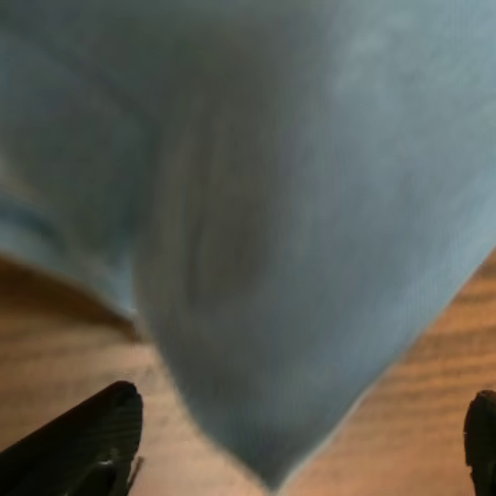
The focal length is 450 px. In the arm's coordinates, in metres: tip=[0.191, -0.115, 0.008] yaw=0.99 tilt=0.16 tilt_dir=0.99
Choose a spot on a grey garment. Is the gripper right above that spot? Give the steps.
Grey garment: pixel (55, 102)
Spot straight below the gripper: (290, 344)
Gap right in the image ≈ -0.037 m
Gap up in the image ≈ 0.062 m
Image right, in the arm's axes = (cos(yaw), sin(yaw)) = (cos(0.99), sin(0.99)) = (0.549, 0.836)
Image up, in the arm's axes = (-sin(yaw), cos(yaw)) = (-0.836, 0.549)
Move = gap right × image right + gap up × image up = -0.037 × (0.549, 0.836) + 0.062 × (-0.836, 0.549) = (-0.072, 0.003) m
Goal = tip + move = (0.191, -0.115) + (-0.072, 0.003) = (0.119, -0.112) m
Length of the move = √((-0.072)² + 0.003²) = 0.072 m
Lined up (within 0.02 m)? 0.072 ≥ 0.02, so no
